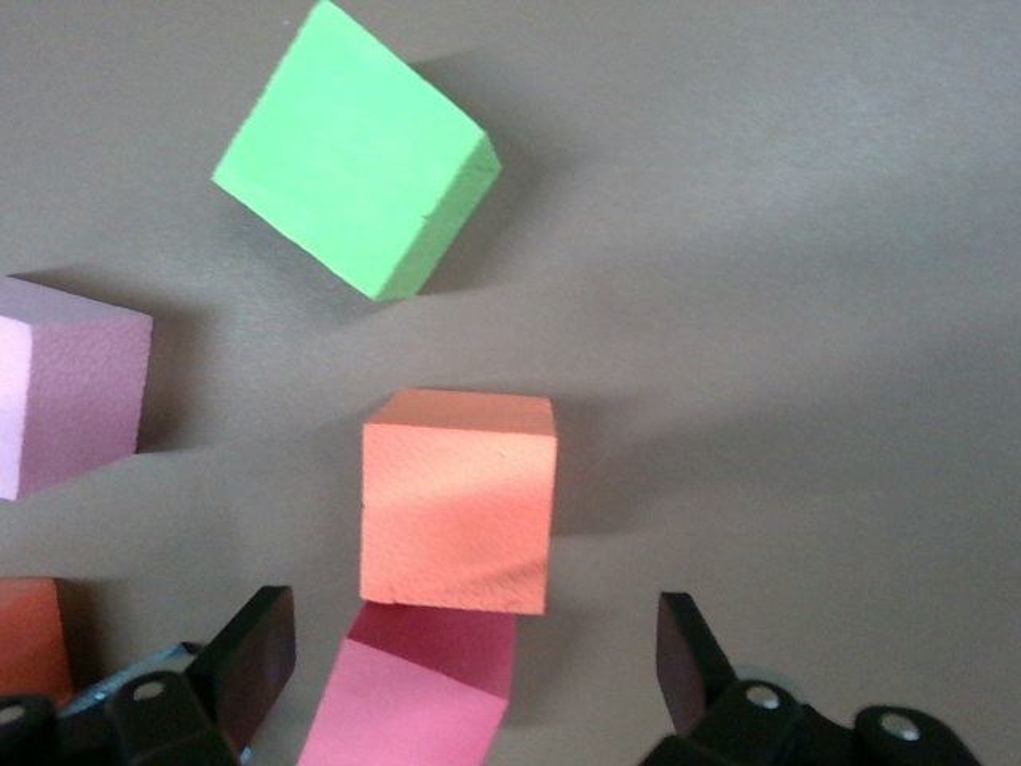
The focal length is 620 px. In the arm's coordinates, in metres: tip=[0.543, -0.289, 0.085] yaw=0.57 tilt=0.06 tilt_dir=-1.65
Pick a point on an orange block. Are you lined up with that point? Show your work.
Orange block: pixel (458, 500)
Going straight down, the gripper lands at: (486, 572)
Gap right in the image ~ -0.008 m
Gap up in the image ~ 0.024 m
Image right, in the arm's axes = (cos(yaw), sin(yaw)) = (cos(0.57), sin(0.57)) = (0.842, 0.540)
Image up, in the arm's axes = (-sin(yaw), cos(yaw)) = (-0.540, 0.842)
Move = gap right * image right + gap up * image up = -0.008 * (0.842, 0.540) + 0.024 * (-0.540, 0.842) = (-0.020, 0.016) m
New position = tip + move = (0.543, -0.289) + (-0.020, 0.016) = (0.523, -0.273) m
Distance to move = sqrt((-0.020)**2 + 0.016**2) = 0.026 m
Lined up (within 0.02 m)? 0.026 >= 0.02, so no
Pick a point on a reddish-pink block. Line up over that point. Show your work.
Reddish-pink block: pixel (418, 694)
Going straight down, the gripper lands at: (486, 572)
Gap right in the image ~ -0.024 m
Gap up in the image ~ -0.045 m
Image right, in the arm's axes = (cos(yaw), sin(yaw)) = (cos(0.57), sin(0.57)) = (0.842, 0.540)
Image up, in the arm's axes = (-sin(yaw), cos(yaw)) = (-0.540, 0.842)
Move = gap right * image right + gap up * image up = -0.024 * (0.842, 0.540) + (-0.045) * (-0.540, 0.842) = (0.004, -0.051) m
New position = tip + move = (0.543, -0.289) + (0.004, -0.051) = (0.547, -0.340) m
Distance to move = sqrt(0.004**2 + (-0.051)**2) = 0.051 m
Lined up to begin with (within 0.02 m)? 0.051 >= 0.02, so no
